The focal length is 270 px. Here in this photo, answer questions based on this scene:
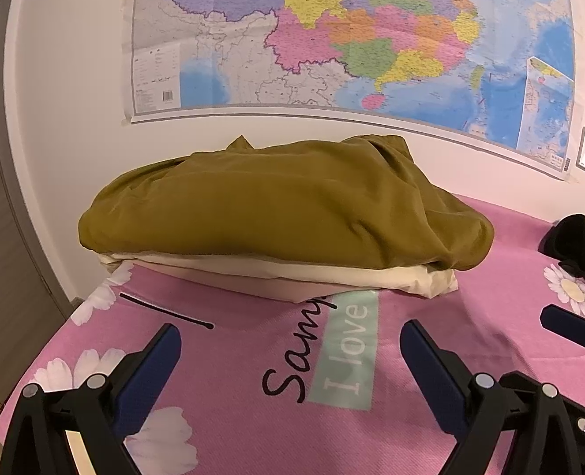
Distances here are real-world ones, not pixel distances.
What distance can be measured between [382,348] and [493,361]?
0.412 feet

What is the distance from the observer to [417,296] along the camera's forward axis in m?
0.279

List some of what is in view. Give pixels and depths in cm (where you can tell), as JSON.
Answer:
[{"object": "pink bed cover", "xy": [288, 429], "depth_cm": 15.9}, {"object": "olive-brown garment", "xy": [288, 205], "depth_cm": 23.2}, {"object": "black garment", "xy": [584, 245]}, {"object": "large coloured map", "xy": [354, 33], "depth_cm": 34.5}, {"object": "cream folded garment", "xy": [314, 276], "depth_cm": 24.6}]

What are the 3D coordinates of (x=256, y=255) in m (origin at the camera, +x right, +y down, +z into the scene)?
(-0.032, 0.016, 0.241)

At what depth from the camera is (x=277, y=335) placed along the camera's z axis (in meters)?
0.233

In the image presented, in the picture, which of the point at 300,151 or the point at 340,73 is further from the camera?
the point at 340,73

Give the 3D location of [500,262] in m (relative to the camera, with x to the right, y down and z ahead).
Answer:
(0.321, 0.035, 0.329)

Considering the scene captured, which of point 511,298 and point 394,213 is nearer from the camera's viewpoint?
point 394,213

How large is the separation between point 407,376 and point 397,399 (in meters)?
0.025

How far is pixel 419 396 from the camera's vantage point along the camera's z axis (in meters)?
0.177

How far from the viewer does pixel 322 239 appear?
0.231 meters

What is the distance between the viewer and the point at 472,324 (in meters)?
0.238

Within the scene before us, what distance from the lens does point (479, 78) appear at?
319 millimetres

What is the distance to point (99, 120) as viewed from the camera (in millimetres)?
536

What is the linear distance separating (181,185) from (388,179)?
22.0cm

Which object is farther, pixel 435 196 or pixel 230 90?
pixel 230 90

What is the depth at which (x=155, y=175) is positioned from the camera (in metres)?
0.348
